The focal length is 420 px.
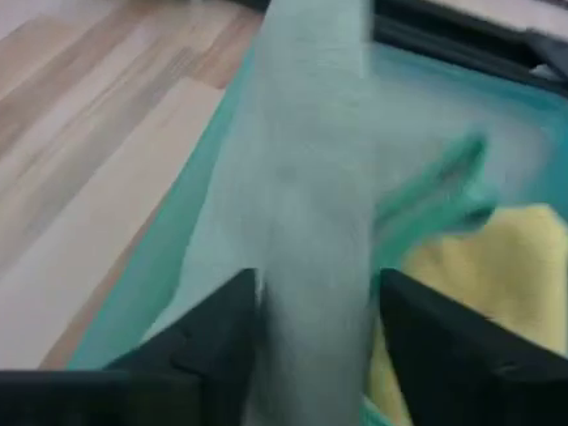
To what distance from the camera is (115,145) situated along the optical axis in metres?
0.260

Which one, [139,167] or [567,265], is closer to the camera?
[567,265]

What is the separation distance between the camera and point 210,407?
0.194ft

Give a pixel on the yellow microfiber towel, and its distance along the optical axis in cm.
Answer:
(485, 281), 18.0 cm

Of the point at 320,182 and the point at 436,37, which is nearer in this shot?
the point at 320,182

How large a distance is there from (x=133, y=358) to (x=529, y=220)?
181 mm

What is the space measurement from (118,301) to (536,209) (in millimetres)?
200

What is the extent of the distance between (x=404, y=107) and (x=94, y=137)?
0.198m

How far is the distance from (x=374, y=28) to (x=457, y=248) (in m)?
0.238

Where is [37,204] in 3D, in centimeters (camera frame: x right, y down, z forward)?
(-13.6, -0.5, 23.0)

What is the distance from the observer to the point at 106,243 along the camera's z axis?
0.732 ft

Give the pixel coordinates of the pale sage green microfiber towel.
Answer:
(308, 170)

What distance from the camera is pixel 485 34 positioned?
0.368 m

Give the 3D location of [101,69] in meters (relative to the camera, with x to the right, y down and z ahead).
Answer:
(-0.129, -0.101, 0.296)

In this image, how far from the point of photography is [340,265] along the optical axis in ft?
0.397

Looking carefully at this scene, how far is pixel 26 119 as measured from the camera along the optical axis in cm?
26.2

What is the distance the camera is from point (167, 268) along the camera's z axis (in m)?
0.220

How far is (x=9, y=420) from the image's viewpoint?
0.036 m

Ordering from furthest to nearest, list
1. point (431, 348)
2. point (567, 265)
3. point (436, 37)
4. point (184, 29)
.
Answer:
point (436, 37), point (184, 29), point (567, 265), point (431, 348)
